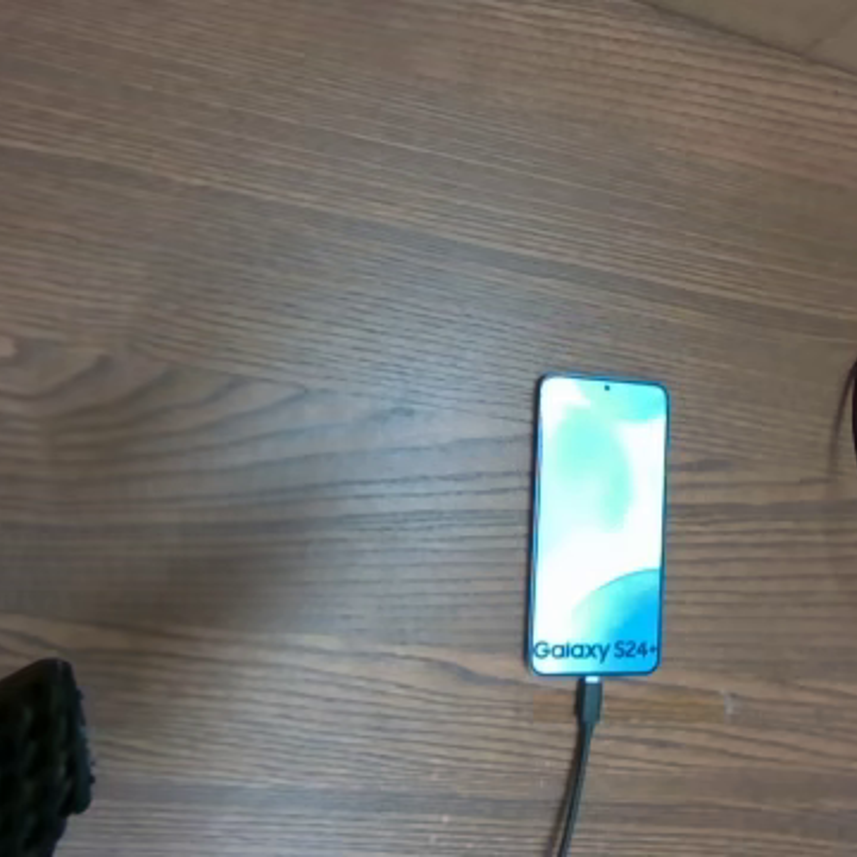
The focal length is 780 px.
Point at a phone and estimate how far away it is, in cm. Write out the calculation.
Position in the image: (603, 415)
Opposite edges: (593, 674), (604, 379)
Span in the image = √((604 − 593)² + (674 − 379)²) = 295 px
Real span ≈ 15.6 cm
Distance = focal length × real span ÷ span in the image = 780 × 15.6 ÷ 295 = 41.2 cm
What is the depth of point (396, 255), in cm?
40.0
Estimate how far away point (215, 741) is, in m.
0.363
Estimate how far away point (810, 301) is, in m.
0.466
